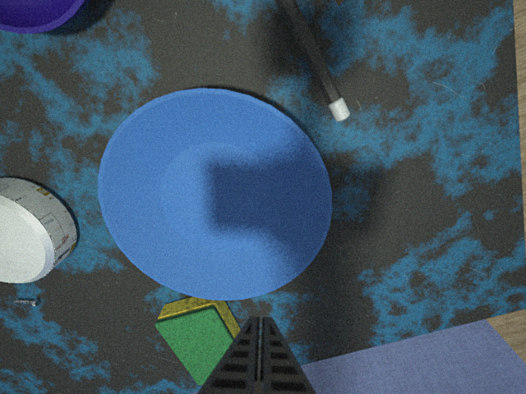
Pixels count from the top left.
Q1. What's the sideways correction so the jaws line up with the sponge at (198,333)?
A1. 6.2 cm left

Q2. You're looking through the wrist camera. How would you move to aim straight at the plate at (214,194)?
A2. 4.1 cm left / 0.1 cm up

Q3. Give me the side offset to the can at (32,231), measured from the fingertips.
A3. 17.3 cm left

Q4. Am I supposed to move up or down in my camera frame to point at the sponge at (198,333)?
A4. down

